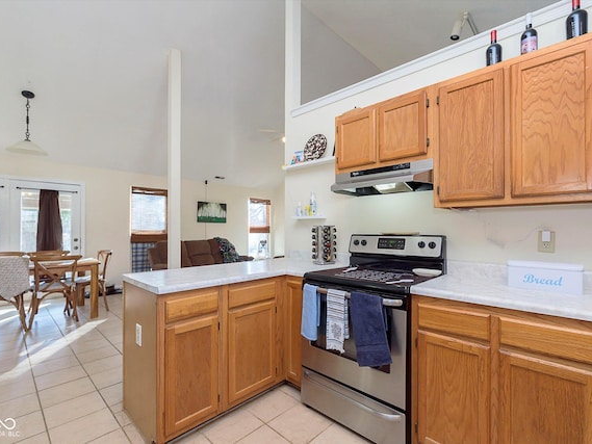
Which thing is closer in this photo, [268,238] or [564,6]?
[564,6]

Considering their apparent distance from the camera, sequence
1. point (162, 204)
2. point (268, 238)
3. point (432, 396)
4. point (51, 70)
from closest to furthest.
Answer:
point (432, 396), point (51, 70), point (162, 204), point (268, 238)

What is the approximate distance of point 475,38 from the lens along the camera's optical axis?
6.26 feet

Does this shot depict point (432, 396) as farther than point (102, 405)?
No

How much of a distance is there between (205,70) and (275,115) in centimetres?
149

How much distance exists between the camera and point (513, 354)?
49.1 inches

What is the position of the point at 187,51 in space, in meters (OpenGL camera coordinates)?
(-1.47, 2.33, -4.07)

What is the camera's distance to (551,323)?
1.15m

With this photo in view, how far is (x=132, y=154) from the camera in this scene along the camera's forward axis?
5478 millimetres

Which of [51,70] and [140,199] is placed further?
[140,199]

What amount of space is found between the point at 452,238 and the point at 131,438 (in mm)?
2371

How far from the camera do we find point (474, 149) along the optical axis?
1.64 m

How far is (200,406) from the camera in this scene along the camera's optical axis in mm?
1779

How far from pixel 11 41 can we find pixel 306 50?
3447 millimetres

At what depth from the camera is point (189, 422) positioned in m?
1.73

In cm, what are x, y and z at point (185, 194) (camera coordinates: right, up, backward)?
(-247, 61, -673)

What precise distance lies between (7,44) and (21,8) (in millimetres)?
494

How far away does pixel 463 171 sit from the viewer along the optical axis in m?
1.68

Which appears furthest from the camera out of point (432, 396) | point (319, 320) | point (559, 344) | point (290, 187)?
point (290, 187)

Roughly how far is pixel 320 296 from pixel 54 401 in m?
2.06

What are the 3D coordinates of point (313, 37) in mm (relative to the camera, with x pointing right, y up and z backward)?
(256, 2588, -4105)

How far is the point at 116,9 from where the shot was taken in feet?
11.1

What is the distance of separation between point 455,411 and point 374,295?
0.66 meters
